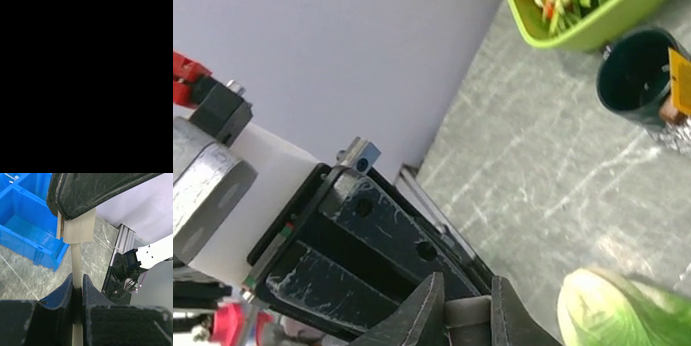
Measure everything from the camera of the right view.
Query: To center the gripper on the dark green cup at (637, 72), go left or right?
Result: Horizontally, the dark green cup at (637, 72) is offset from the gripper to the right.
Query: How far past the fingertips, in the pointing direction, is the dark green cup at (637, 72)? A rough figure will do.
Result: The remaining forward travel before the fingers are even with the dark green cup at (637, 72) is 15 inches.
